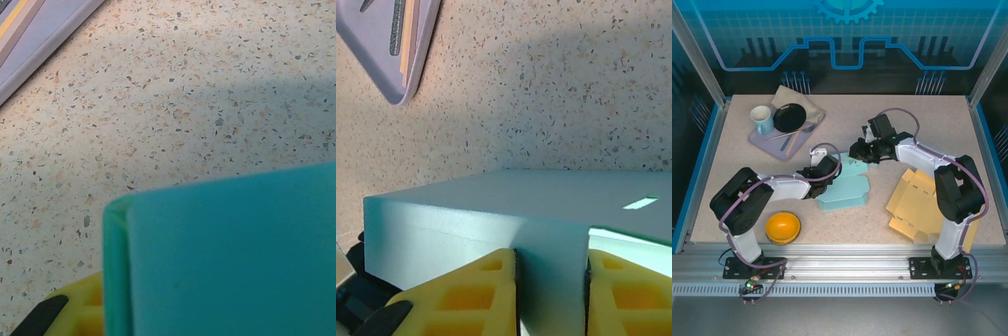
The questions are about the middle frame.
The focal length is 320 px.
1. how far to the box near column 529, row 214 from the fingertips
around 17 mm
